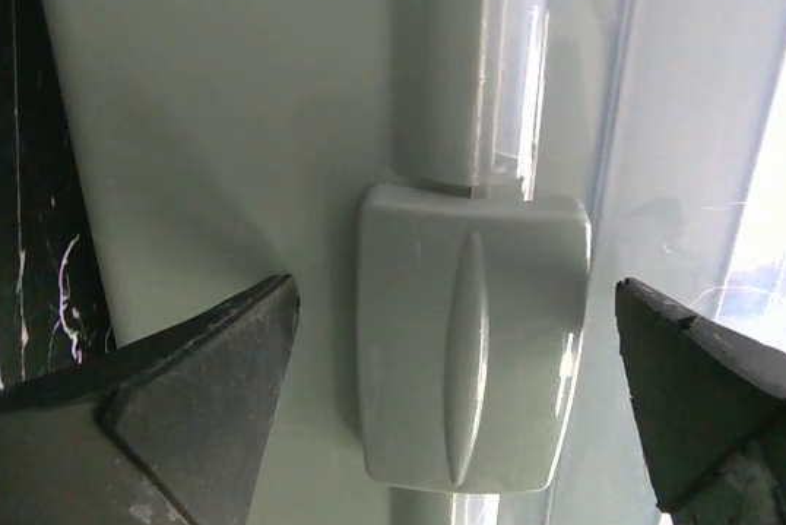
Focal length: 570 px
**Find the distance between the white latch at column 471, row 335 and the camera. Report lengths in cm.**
~13.6 centimetres

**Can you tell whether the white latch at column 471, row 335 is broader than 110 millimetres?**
No

